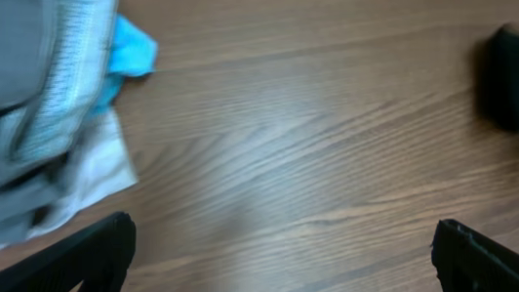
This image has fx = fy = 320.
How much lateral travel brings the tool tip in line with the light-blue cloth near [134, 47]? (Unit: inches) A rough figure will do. 6 to the left
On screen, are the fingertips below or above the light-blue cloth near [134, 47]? Below
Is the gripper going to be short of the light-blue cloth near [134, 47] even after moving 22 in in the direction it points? Nope
